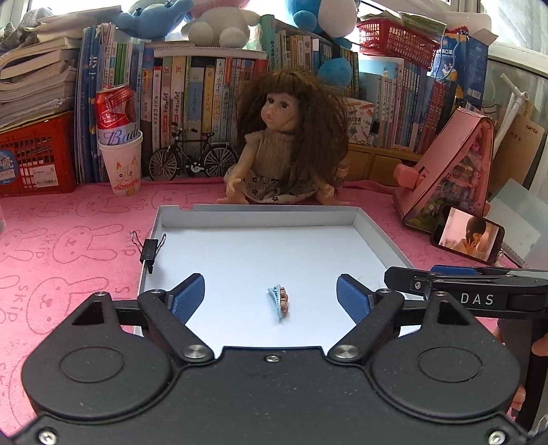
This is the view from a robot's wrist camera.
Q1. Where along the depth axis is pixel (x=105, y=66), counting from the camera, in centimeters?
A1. 30.9 cm

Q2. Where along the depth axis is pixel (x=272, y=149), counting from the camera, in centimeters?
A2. 40.8 cm

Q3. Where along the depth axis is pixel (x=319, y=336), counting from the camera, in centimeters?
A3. 22.4 cm

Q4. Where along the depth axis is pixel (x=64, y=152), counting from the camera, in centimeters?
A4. 33.3 cm

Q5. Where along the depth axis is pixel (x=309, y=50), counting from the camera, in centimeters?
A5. 45.3 cm

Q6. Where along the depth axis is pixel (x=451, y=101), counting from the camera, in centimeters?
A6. 53.2 cm

